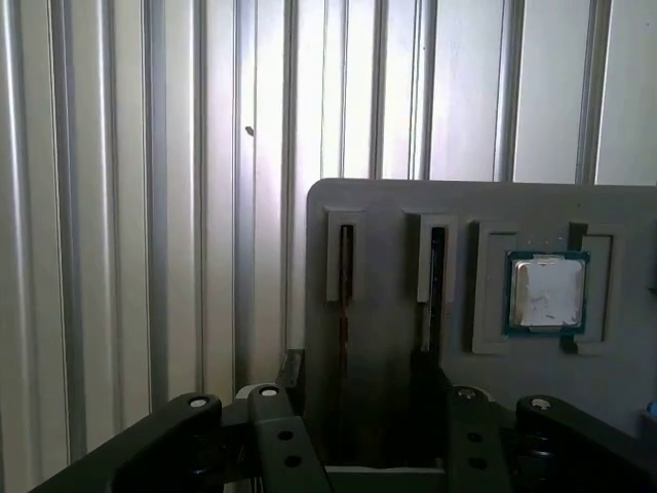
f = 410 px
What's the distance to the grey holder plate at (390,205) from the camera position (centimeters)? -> ~17.9cm.
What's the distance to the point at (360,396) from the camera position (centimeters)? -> ~18.9cm.
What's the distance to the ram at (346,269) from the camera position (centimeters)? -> ~16.7cm.
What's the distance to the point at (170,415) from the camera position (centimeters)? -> ~9.6cm.
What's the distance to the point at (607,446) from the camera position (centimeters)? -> ~8.4cm.
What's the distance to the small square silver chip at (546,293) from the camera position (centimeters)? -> ~17.4cm.
